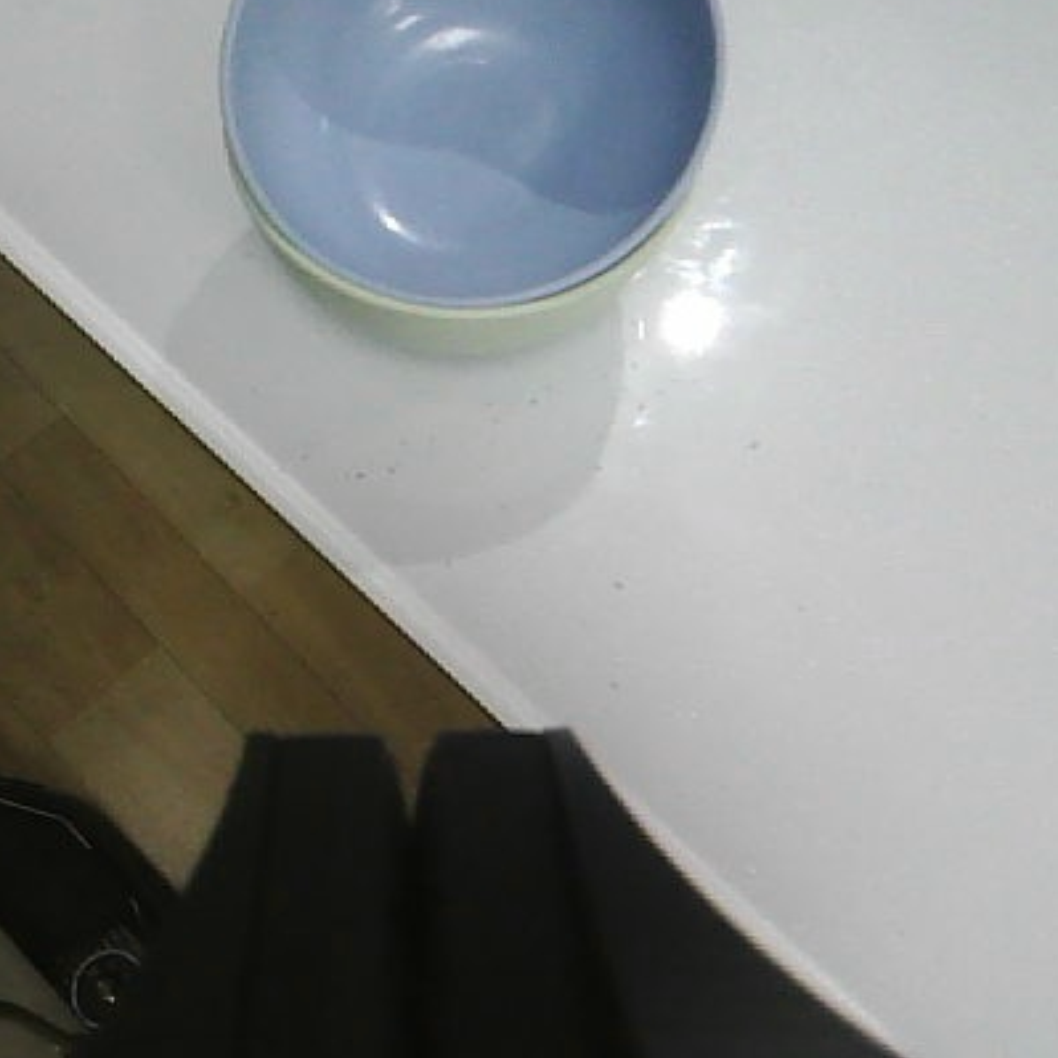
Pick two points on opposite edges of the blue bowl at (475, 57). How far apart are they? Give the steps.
Physical span ≈ 13.1 cm
Edges: (224, 91), (711, 91)
Span in pixels = 711 - 224 = 487 px
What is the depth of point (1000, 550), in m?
0.370
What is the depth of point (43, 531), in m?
1.158
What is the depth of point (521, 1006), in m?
0.079
